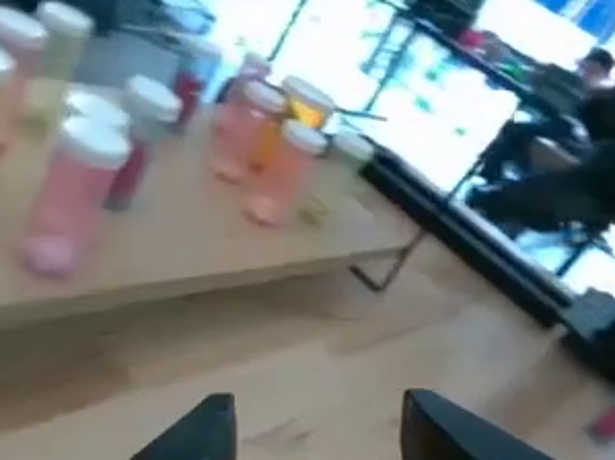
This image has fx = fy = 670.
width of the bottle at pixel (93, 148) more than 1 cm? Yep
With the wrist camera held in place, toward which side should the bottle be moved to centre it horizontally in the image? Right
